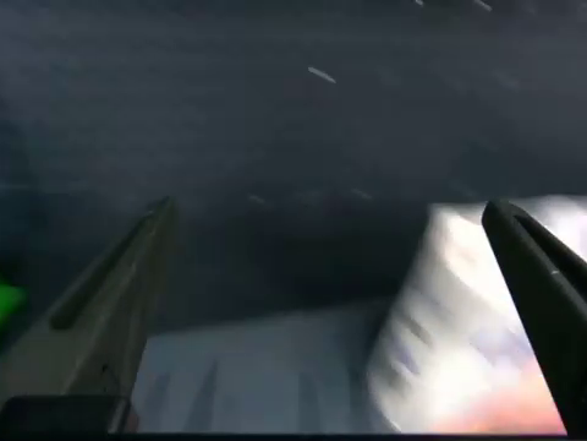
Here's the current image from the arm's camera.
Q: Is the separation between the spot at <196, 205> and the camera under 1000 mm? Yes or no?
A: Yes
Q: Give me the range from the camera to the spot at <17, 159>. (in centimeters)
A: 39 cm
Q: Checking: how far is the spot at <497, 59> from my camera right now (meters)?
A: 0.45 m
